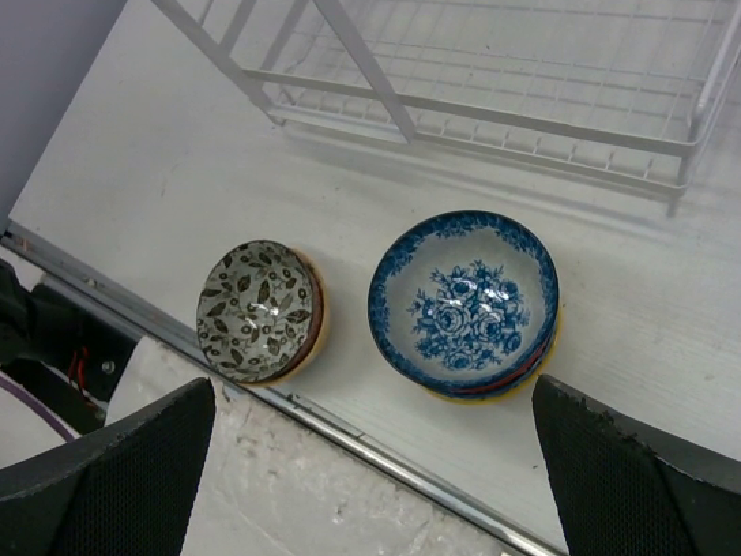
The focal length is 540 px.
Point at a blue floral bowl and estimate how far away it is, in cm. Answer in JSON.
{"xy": [463, 295], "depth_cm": 36.7}
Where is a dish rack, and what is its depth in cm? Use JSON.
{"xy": [593, 74], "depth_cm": 44.0}
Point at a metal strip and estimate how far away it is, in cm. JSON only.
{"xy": [102, 295], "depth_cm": 59.9}
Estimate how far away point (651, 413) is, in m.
0.359
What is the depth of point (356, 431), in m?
0.438
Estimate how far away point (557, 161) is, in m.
0.417
